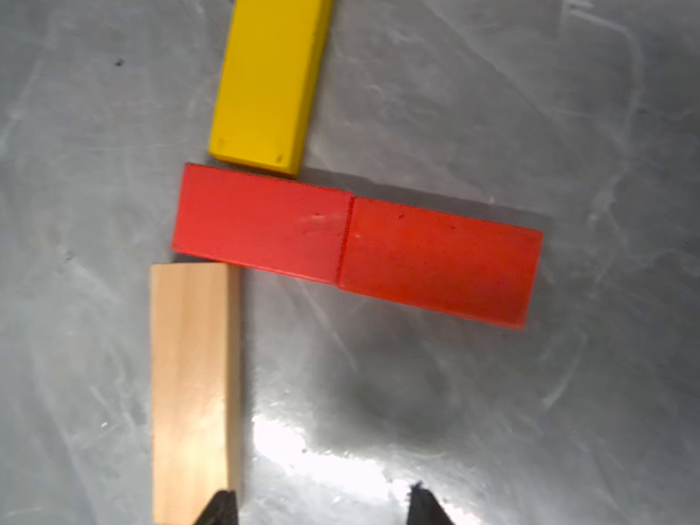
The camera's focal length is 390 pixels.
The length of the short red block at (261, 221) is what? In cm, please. 5.8 cm.
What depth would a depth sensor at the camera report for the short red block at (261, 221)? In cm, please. 13.1 cm.
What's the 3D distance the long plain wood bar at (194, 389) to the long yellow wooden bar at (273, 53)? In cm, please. 11.0 cm.
